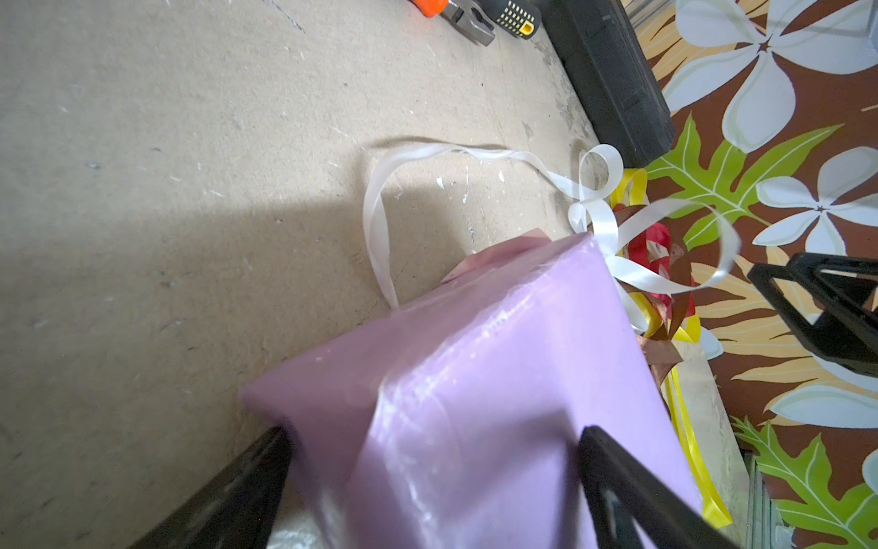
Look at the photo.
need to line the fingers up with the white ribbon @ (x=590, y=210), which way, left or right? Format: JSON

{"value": "right"}

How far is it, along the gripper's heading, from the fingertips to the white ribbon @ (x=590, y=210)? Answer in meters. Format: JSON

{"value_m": 0.239}

